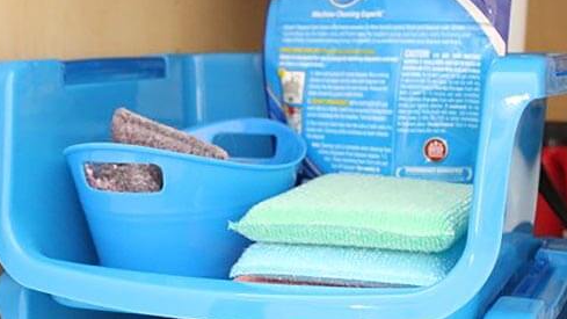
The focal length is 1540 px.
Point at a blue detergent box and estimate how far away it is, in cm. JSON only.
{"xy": [385, 79], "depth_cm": 87.6}
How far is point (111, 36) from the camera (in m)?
0.916
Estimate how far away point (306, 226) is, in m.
0.757
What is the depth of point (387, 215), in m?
0.746
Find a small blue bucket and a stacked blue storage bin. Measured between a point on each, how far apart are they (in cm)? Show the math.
Small blue bucket: at (188, 197), depth ~ 77.8 cm
Stacked blue storage bin: at (131, 304), depth ~ 75.9 cm
Gap across the image ~ 6.0 cm
Depth gap = 77.8 - 75.9 = 1.9 cm
Distance = sqrt(gap across the image**2 + depth gap**2) = sqrt(6.0**2 + 1.9**2) = 6.3 cm
